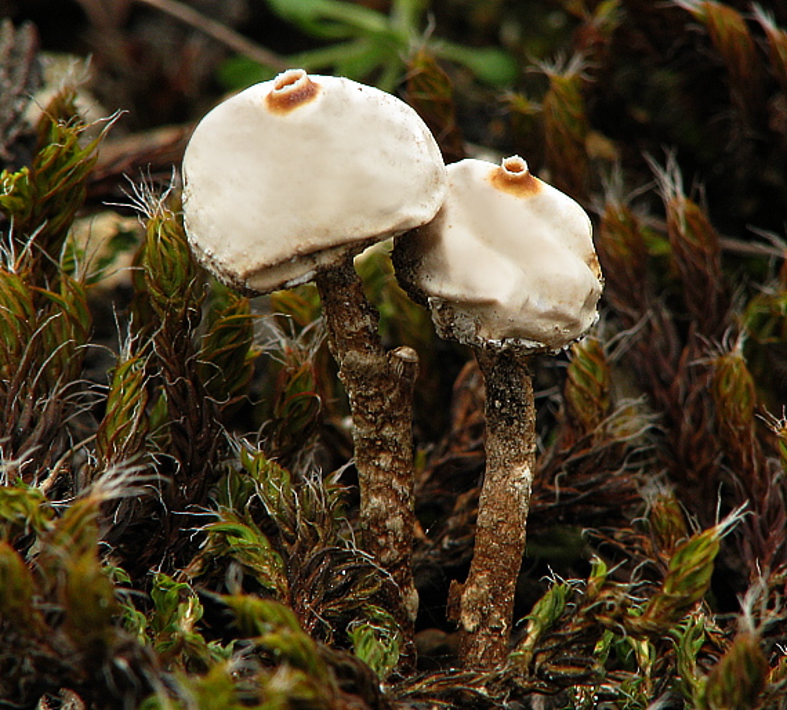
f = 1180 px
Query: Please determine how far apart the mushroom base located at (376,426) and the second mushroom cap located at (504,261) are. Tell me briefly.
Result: Around 1.0 cm.
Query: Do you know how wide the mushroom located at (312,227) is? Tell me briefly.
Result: roughly 0.9 cm
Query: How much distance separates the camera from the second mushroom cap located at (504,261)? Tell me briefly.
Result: The camera is 4.7 cm from the second mushroom cap located at (504,261).
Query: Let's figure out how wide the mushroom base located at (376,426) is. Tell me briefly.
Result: Just about 0.3 cm.
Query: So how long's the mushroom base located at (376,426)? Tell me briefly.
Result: Approximately 1.7 cm.
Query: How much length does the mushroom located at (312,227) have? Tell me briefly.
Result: It comes to about 2.1 cm.
